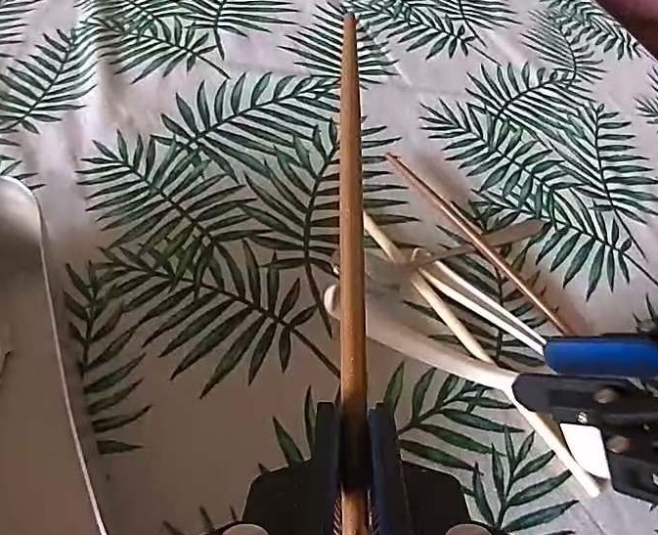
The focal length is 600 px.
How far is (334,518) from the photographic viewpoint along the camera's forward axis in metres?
0.088

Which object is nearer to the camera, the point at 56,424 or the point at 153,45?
the point at 56,424

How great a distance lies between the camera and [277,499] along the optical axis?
9.4 cm

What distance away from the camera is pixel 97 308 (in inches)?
10.13

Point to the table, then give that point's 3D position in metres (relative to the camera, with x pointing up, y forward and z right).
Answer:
(181,38), at (0.156, 0.383, -0.102)

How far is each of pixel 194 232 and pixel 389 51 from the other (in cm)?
21.3

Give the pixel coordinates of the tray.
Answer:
(34, 234)

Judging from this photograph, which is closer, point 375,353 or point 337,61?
point 375,353

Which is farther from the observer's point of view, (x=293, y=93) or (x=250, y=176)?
(x=293, y=93)

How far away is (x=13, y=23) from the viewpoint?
37.3cm

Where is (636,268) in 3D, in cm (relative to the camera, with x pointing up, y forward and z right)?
(0.0, 32.8, 18.4)

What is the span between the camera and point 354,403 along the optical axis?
0.122 meters

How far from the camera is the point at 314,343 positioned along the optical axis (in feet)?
0.871

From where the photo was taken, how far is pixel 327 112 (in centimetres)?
35.9

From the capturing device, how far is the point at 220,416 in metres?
0.239

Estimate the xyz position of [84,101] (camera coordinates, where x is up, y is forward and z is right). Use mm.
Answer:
(100, 334, -148)

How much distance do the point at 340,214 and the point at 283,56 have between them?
0.267m

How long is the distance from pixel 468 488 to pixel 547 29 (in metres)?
0.416

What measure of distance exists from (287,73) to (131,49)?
10.8 cm
